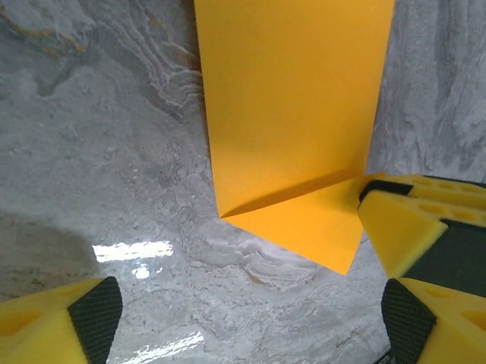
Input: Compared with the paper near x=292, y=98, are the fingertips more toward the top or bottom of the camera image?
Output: bottom
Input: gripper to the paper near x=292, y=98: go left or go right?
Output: right
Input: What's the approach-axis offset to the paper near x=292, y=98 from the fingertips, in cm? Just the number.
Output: 6.4
